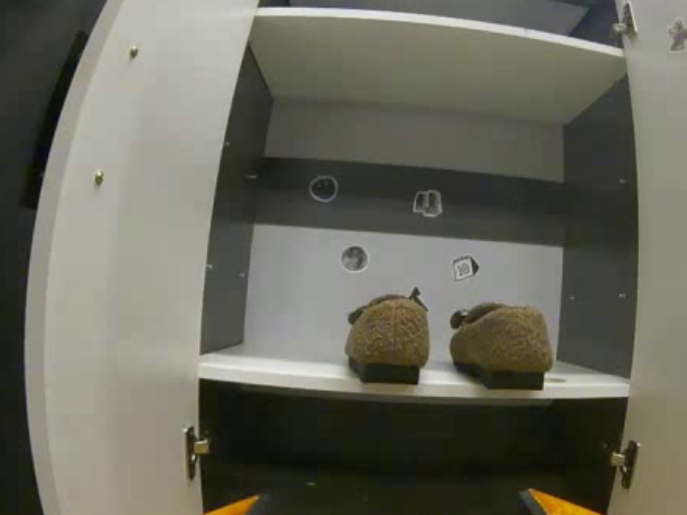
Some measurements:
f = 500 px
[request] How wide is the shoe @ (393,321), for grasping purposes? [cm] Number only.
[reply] 7.3
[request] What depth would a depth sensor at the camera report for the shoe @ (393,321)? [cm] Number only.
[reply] 42.8
